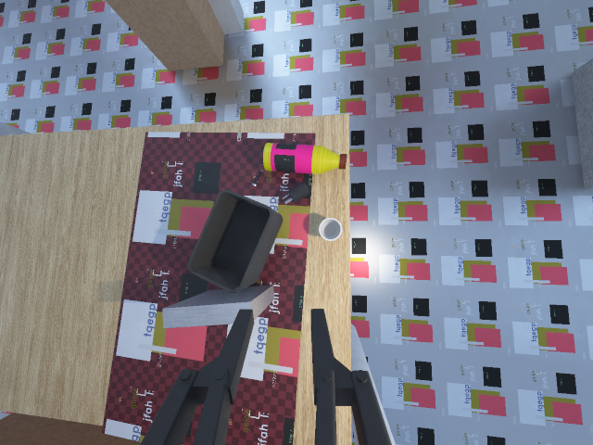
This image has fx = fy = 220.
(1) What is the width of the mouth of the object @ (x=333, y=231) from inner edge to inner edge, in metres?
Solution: about 0.039 m
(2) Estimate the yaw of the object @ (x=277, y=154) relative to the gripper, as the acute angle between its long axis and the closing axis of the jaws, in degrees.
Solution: about 7°
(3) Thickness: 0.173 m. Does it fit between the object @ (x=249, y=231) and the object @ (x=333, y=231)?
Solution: no
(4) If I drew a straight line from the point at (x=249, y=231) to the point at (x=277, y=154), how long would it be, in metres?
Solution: about 0.174 m
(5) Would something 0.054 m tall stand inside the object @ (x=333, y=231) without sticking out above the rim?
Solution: no
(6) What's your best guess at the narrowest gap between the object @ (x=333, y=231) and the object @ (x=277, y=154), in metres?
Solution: about 0.094 m
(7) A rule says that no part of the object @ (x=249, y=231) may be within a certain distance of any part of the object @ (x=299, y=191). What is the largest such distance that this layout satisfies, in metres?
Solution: about 0.024 m
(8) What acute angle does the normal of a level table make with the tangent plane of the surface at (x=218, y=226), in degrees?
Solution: about 0°
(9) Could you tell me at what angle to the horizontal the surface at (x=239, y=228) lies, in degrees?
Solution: about 0°
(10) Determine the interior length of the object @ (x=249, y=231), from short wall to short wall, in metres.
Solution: about 0.156 m
